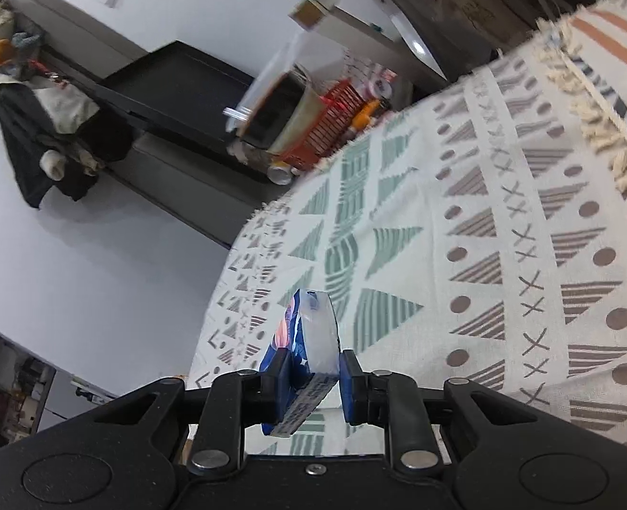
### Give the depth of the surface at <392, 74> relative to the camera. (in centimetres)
63.2

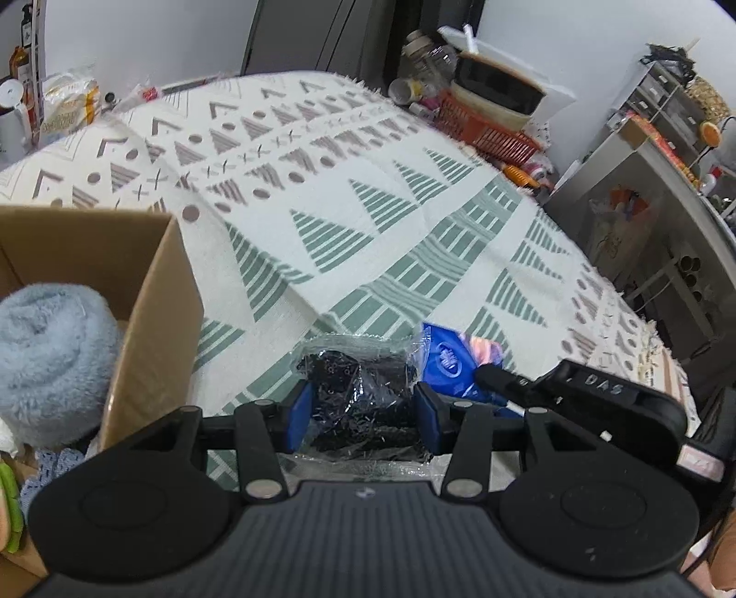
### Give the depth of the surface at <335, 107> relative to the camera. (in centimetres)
42.6

